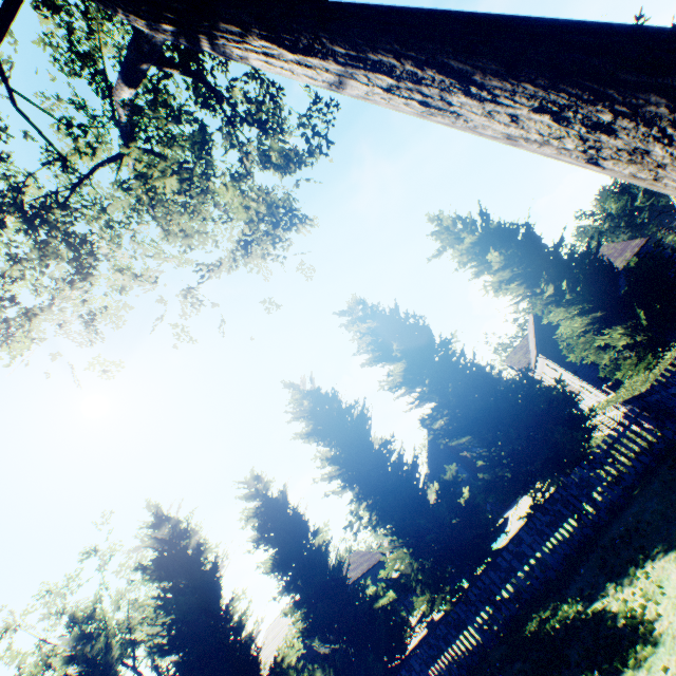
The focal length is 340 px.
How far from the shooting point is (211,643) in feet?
46.9

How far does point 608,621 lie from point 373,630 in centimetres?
945

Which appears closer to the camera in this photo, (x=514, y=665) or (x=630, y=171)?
(x=630, y=171)

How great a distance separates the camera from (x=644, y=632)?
4879 millimetres

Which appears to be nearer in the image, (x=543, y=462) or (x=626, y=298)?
(x=543, y=462)

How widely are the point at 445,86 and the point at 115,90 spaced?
785 cm

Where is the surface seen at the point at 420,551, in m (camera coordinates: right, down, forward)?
(3.28, 8.45, 13.36)

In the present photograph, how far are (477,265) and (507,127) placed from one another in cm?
1590

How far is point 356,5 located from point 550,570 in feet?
41.2

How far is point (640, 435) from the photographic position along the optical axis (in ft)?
30.9

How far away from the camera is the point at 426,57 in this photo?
1935 mm

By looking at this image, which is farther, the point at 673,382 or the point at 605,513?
the point at 605,513

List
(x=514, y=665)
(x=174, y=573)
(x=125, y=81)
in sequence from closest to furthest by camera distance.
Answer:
(x=125, y=81) → (x=514, y=665) → (x=174, y=573)

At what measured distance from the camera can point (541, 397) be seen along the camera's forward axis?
12336mm

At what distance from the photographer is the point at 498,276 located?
586 inches

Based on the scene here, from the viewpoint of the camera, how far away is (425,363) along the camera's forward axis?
44.9 feet

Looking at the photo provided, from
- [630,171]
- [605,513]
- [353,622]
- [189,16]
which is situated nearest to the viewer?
[630,171]

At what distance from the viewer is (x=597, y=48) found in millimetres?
1493

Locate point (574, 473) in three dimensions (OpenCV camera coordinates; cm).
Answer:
(681, 392, 975)

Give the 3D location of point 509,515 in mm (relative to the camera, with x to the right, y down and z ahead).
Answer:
(14012, 14530, 27594)

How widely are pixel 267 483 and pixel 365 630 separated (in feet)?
24.0

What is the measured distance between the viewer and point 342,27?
88.4 inches

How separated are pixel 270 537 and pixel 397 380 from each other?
27.8 ft
